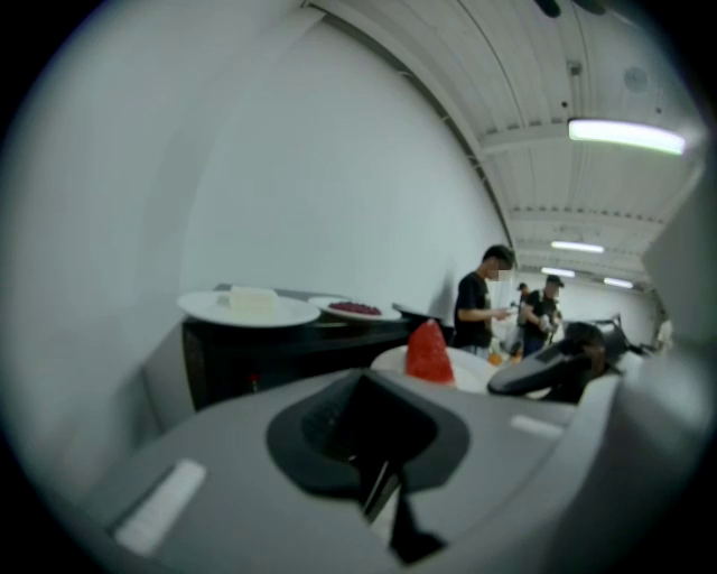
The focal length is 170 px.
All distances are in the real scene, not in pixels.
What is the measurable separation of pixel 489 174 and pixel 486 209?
471 millimetres

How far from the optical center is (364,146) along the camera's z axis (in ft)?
2.111

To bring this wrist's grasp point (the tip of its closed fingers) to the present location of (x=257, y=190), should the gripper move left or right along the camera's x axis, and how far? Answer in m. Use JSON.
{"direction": "left", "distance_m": 0.320}

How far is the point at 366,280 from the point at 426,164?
0.920m

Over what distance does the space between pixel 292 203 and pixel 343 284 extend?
35.0 centimetres

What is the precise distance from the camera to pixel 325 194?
572 millimetres

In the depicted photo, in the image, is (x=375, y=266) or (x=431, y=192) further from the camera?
(x=431, y=192)

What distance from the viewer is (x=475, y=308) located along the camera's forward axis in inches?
39.13

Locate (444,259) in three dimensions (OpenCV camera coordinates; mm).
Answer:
(638, -205, 1186)

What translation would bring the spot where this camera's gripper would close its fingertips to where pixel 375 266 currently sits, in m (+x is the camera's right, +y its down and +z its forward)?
(0.068, -0.148, 0.658)

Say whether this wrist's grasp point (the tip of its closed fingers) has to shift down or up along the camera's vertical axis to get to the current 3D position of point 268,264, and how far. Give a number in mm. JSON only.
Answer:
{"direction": "up", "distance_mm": 124}

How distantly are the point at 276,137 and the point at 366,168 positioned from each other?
0.398 meters

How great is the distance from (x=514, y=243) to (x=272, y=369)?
4947mm

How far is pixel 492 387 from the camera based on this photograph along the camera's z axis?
12.3cm

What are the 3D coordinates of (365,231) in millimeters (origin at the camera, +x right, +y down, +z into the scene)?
(28, -239, 708)

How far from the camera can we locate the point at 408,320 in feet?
0.989

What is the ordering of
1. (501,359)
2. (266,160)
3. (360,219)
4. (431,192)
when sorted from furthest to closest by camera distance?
(501,359) → (431,192) → (360,219) → (266,160)

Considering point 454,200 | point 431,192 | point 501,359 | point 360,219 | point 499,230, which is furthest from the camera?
point 499,230

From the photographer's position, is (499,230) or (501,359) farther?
(499,230)

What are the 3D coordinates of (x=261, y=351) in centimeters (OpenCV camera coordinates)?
(-9.1, 6.0, 13.9)

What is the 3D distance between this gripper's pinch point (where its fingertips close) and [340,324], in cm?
9.7

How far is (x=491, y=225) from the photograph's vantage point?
6.769ft

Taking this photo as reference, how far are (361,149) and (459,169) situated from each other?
4.125 feet

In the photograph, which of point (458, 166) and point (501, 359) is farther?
point (501, 359)

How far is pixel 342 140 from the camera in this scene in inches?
22.61

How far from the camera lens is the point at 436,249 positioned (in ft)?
3.597

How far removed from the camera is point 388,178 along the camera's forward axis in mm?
751
